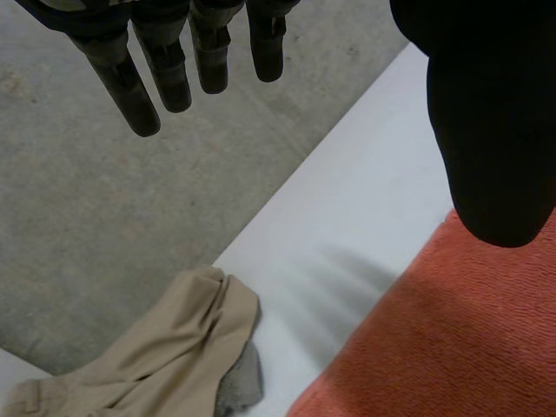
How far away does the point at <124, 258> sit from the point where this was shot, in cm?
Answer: 57.3 centimeters from the camera.
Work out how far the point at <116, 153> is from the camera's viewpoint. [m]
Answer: Approximately 0.545 meters.
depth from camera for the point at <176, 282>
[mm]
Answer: Maybe 351 millimeters.
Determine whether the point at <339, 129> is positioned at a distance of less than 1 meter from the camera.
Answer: yes
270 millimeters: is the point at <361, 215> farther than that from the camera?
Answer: yes
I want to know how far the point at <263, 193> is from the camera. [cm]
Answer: Approximately 63.8 centimeters.
